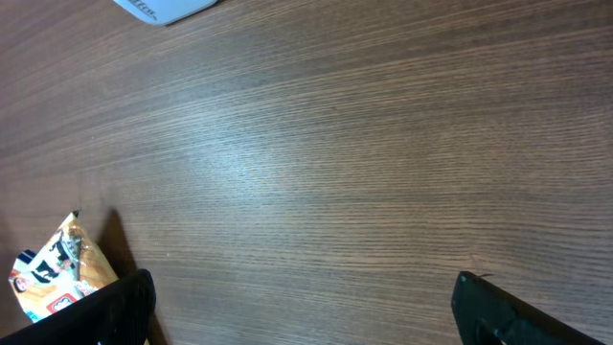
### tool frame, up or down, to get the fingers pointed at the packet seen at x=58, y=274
It's down.

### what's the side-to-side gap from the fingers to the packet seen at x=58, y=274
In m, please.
0.243 m left, more or less.

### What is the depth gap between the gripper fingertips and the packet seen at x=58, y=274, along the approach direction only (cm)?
16.1 cm ahead.

